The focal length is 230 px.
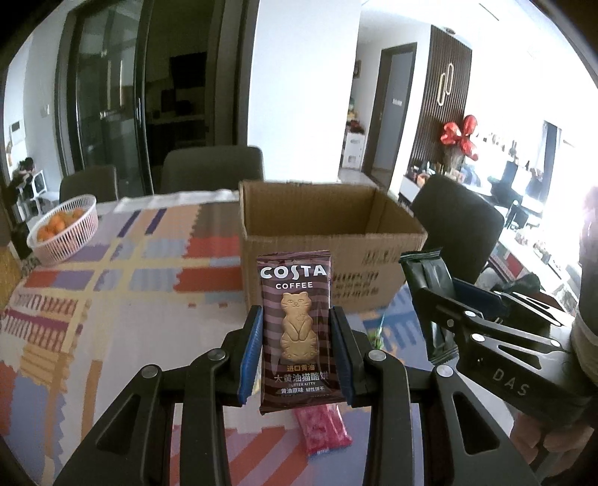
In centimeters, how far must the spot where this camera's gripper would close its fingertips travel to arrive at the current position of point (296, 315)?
1.2

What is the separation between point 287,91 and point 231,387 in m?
1.408

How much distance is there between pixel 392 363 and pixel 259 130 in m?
1.395

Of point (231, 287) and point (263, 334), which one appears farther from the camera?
point (231, 287)

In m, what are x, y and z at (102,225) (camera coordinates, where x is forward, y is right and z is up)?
(0.469, -0.538, 0.081)

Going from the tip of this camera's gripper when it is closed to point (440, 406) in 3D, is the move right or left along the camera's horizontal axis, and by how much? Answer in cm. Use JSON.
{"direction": "right", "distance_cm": 4.2}

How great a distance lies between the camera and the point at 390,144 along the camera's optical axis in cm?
295.6

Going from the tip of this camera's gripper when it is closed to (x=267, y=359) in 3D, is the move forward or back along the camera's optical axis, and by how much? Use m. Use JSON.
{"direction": "back", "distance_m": 0.022}

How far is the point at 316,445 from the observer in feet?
0.585

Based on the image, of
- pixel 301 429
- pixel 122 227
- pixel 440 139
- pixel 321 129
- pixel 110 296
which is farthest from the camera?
pixel 440 139

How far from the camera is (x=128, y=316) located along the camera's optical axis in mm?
283

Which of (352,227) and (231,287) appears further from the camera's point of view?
(352,227)

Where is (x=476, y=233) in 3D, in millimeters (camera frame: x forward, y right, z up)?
(577, 584, 69)

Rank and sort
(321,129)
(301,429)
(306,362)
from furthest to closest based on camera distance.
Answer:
(321,129) > (301,429) > (306,362)

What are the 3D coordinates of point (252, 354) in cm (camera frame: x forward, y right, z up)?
(8.3, -1.7, -3.9)

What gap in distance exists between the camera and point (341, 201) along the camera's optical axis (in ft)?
1.215

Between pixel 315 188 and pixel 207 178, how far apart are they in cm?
52.4

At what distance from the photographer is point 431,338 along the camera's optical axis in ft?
0.418

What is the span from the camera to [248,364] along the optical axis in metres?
0.074

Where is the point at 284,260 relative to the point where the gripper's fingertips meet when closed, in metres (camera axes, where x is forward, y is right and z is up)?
(0.004, -0.007, 0.031)

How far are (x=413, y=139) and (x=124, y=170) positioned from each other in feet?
9.036

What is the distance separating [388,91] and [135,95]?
3.273m

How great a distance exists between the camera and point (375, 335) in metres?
0.287

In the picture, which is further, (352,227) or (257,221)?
(352,227)

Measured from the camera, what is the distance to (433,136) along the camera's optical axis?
6.546 feet

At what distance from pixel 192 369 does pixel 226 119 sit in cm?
156.9

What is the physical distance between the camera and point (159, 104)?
7.899 feet
